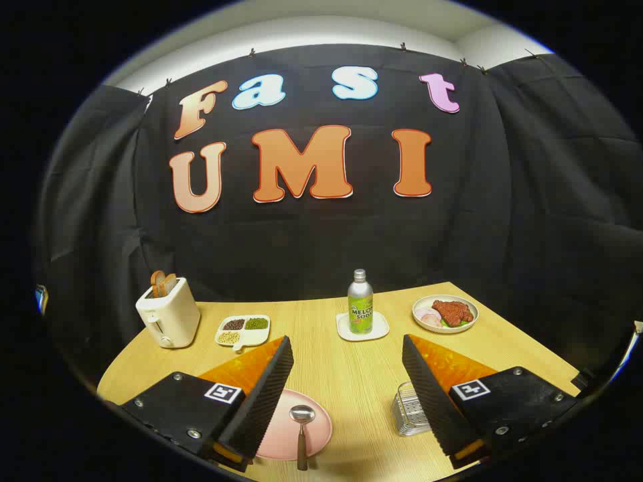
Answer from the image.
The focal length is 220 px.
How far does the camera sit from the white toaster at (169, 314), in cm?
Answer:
Around 41.0 cm.
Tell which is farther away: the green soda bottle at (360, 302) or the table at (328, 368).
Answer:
The green soda bottle, by depth.
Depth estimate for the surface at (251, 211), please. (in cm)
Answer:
Maybe 75.1 cm.
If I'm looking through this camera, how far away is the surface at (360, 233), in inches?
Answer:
That's 29.3 in.
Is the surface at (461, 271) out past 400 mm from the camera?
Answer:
yes
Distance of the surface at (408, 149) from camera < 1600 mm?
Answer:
yes
